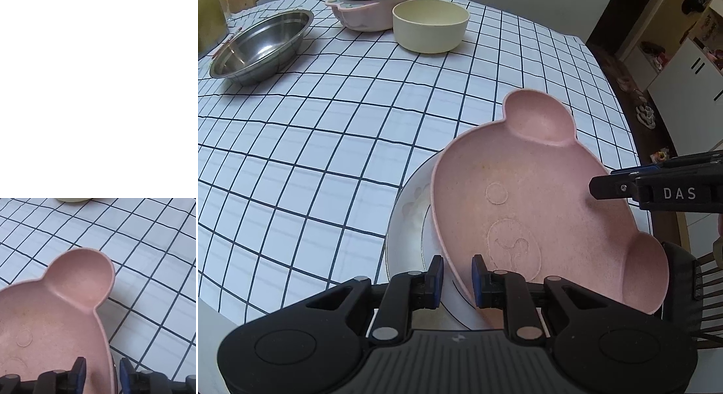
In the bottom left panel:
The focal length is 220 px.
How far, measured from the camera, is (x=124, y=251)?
282 mm

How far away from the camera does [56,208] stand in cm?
34.3

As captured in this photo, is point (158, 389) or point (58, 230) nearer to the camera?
point (158, 389)

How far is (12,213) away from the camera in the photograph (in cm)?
35.7

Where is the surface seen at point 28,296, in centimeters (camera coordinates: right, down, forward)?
(-6.4, 0.0, 19.6)

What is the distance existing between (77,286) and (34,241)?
0.163 metres

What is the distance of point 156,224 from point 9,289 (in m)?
0.221

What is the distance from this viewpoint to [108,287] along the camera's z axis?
0.562ft

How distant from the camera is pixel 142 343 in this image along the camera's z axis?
0.732ft

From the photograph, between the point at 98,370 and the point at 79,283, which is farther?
the point at 79,283

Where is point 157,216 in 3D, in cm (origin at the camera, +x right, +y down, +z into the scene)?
(8.9, -12.1, 30.8)

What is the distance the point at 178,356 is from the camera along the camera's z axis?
21.1 centimetres

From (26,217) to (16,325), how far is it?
0.226 meters

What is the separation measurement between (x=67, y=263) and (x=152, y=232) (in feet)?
0.511

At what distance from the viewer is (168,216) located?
1.006ft

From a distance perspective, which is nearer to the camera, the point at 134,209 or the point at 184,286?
the point at 184,286

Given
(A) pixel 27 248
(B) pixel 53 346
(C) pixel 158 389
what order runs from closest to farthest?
(C) pixel 158 389
(B) pixel 53 346
(A) pixel 27 248

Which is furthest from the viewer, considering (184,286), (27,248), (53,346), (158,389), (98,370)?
(27,248)

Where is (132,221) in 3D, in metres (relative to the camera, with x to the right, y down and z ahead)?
(0.050, -0.111, 0.308)

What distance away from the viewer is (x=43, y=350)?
0.592 ft

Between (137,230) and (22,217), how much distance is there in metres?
0.195

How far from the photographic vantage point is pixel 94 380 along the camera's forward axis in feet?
0.466

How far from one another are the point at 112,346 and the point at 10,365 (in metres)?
0.106
